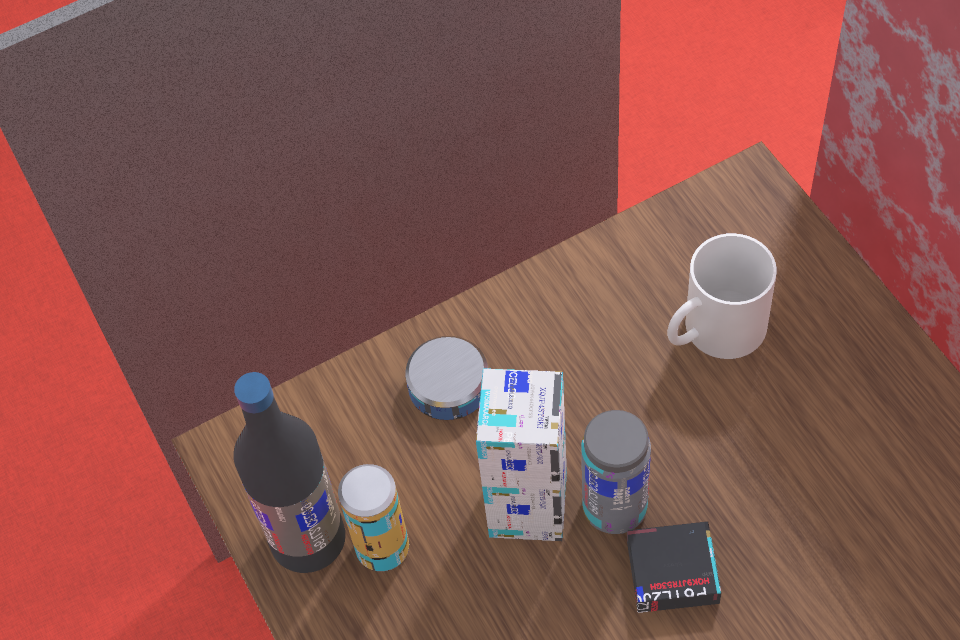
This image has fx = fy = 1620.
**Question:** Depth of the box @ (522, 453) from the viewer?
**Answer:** 1.43 m.

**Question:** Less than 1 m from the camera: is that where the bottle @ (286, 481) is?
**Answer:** Nope.

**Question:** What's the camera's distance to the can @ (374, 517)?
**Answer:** 1.47 m.

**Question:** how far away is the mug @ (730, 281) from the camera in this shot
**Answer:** 1.70 m.

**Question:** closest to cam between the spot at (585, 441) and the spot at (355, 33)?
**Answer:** The spot at (585, 441).

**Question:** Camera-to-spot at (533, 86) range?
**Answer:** 2.08 m.

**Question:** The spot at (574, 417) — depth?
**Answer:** 1.65 m.

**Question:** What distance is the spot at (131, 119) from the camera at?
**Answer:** 1.75 m.

